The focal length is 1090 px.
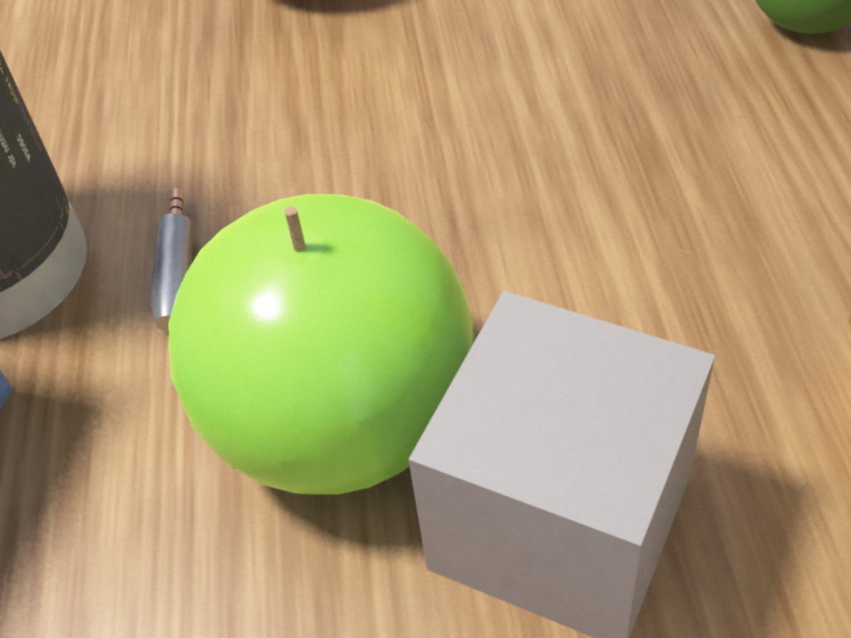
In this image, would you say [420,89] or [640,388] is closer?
[640,388]

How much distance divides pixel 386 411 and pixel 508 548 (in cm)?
3.5

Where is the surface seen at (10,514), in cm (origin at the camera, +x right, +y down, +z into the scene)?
(-9.5, 4.5, 24.8)

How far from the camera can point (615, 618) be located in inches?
8.17

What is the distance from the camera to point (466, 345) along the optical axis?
0.732 feet

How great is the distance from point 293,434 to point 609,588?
6.5cm

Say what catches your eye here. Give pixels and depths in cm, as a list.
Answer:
- plug (170, 258): 28.2 cm

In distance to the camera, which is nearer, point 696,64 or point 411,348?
point 411,348

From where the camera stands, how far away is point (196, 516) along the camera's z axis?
24.4cm

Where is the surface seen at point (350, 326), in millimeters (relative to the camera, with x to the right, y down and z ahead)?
(-14, 1, 204)

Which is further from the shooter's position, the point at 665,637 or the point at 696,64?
the point at 696,64

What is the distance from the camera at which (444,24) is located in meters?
0.354

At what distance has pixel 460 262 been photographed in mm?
286

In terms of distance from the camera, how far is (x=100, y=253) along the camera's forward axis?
29.9cm

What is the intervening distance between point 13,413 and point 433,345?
0.117 metres

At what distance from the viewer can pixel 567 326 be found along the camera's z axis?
0.214 meters

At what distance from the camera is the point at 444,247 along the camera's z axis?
29.0cm

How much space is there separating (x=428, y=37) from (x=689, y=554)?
0.634 feet
